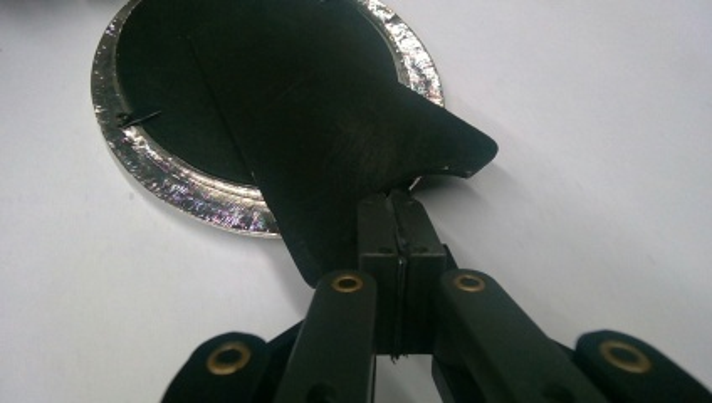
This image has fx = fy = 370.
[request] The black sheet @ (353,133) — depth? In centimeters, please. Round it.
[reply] 11cm
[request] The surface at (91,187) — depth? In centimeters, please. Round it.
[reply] 13cm
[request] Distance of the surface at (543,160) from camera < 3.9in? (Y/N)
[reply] N
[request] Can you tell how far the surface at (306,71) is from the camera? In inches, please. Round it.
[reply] 5in
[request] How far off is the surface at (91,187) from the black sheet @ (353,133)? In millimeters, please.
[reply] 101mm
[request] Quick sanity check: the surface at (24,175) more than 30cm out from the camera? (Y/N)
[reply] N
